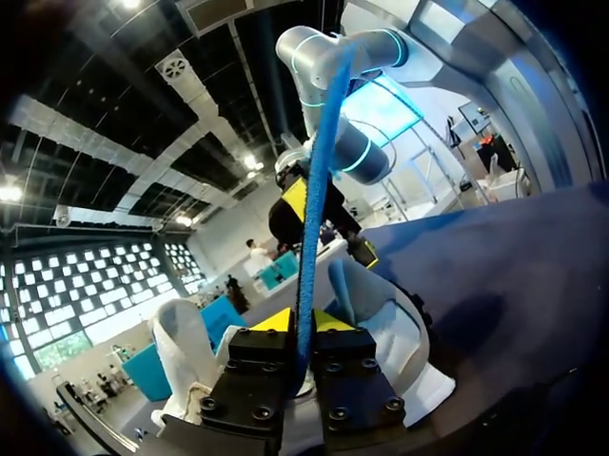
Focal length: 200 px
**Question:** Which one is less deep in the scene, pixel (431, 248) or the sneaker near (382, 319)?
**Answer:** sneaker near (382, 319)

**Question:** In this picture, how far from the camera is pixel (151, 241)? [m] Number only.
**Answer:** 6.37

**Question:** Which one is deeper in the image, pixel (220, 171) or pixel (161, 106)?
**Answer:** pixel (220, 171)

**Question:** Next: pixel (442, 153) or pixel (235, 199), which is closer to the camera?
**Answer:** pixel (442, 153)

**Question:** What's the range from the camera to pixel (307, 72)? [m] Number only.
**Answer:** 0.32

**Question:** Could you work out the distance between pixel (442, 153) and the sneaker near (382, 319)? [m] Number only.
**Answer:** 3.48

